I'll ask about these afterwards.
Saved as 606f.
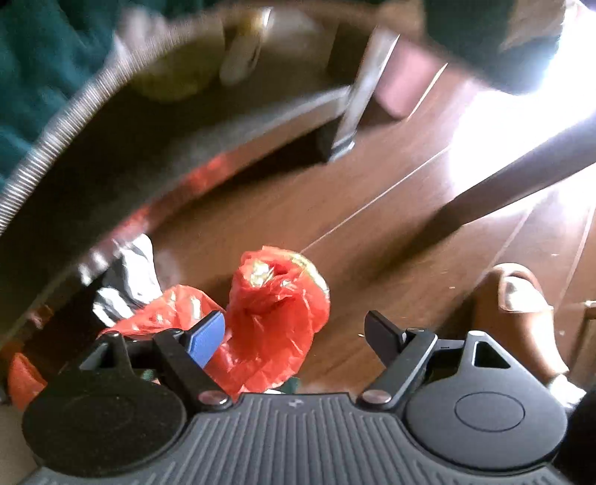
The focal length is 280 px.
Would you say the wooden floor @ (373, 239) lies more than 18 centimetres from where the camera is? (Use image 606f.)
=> Yes.
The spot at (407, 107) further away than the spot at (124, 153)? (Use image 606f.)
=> Yes.
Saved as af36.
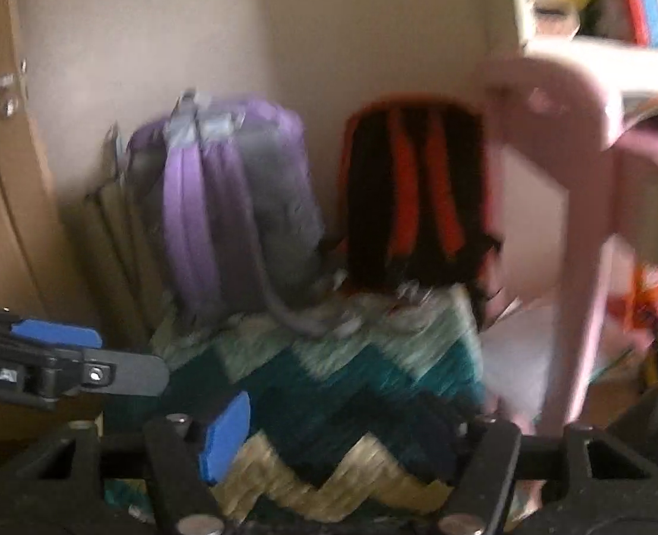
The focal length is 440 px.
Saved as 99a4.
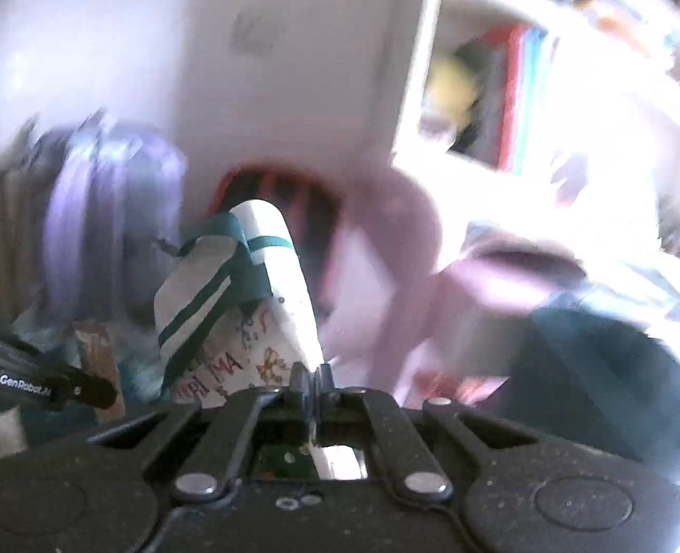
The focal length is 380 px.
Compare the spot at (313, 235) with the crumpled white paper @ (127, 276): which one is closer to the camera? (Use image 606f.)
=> Pretty sure it's the crumpled white paper @ (127, 276).
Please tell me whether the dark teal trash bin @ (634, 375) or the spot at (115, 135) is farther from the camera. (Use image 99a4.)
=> The spot at (115, 135) is further away.
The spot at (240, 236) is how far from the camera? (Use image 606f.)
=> Its depth is about 22.8 centimetres.
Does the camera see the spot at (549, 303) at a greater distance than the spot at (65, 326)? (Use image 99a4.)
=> No.
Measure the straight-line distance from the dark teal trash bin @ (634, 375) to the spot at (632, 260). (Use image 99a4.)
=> Somewhere around 33.9 centimetres.
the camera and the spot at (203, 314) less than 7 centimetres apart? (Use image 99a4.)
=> No.
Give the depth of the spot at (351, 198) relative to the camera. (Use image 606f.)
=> 24.7 centimetres or so.
